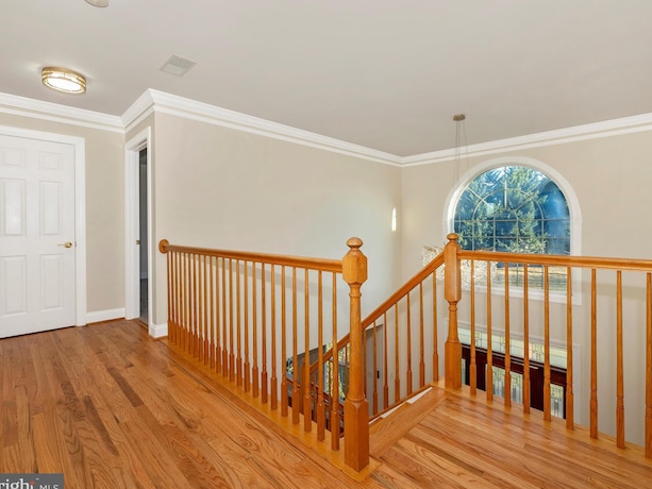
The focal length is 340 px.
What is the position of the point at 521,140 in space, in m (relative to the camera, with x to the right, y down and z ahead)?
(2.66, -1.41, 4.67)

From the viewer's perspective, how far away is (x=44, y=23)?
2.14 m

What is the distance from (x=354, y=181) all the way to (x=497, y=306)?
282 cm

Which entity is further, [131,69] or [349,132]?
[349,132]

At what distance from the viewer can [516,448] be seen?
1.70m

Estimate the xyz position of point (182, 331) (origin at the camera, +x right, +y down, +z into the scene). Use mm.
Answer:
(-1245, 750, 2915)

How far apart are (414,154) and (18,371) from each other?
18.1 ft

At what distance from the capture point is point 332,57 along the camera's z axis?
258 centimetres

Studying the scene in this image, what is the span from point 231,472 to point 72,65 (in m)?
3.09

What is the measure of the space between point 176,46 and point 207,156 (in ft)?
4.05

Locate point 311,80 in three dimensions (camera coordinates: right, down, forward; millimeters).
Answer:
(-132, -1427, 2948)

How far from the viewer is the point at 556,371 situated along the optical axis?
4.54m

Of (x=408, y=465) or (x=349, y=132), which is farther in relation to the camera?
(x=349, y=132)

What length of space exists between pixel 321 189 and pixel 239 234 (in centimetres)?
144

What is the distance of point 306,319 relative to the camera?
1807mm

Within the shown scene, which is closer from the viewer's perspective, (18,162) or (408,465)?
(408,465)

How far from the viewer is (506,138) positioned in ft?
15.6

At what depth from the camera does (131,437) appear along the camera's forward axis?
1688 millimetres

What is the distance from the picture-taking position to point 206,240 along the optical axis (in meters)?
3.52

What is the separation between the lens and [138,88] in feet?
9.99

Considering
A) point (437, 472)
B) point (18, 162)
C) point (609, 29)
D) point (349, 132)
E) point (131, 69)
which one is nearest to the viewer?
point (437, 472)

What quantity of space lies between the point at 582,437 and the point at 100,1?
3.56 meters

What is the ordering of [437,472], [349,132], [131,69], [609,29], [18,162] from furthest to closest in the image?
[349,132] → [18,162] → [131,69] → [609,29] → [437,472]
